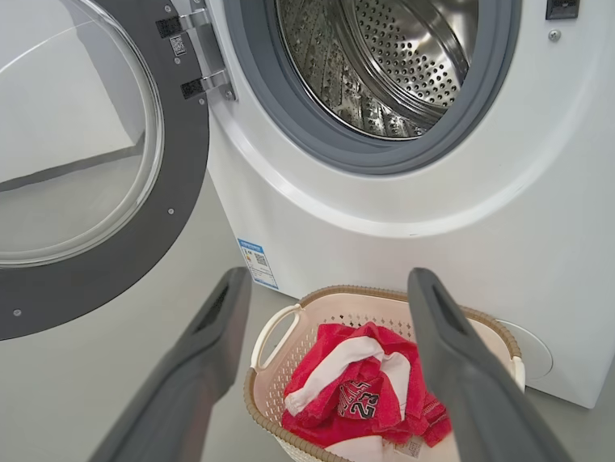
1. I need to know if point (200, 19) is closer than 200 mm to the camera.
no
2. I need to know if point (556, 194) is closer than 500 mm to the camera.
yes
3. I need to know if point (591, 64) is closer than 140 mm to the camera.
no
